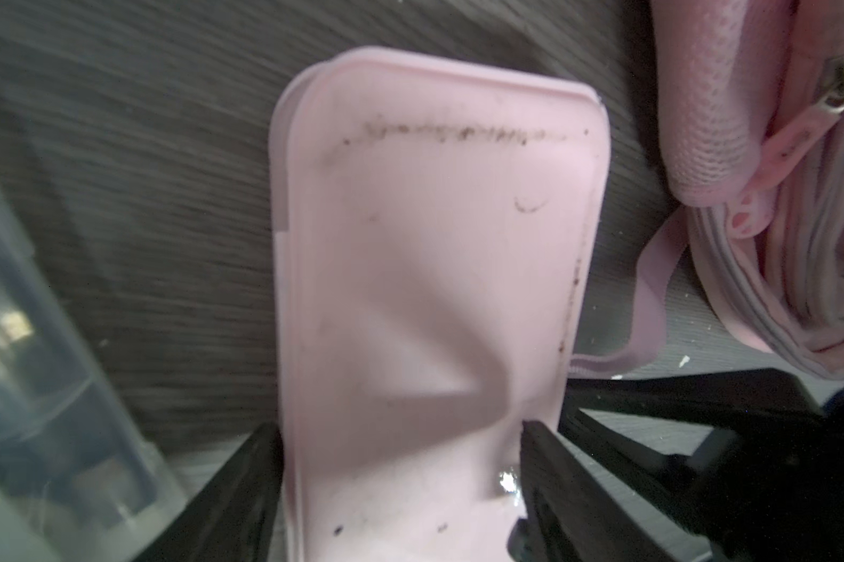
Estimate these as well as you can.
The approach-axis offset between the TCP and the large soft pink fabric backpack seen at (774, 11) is 7 cm.
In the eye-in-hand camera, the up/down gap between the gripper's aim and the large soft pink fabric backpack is 10 cm up.
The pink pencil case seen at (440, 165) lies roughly 7 cm from the fingertips.
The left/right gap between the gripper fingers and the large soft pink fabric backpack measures 12 cm to the right.
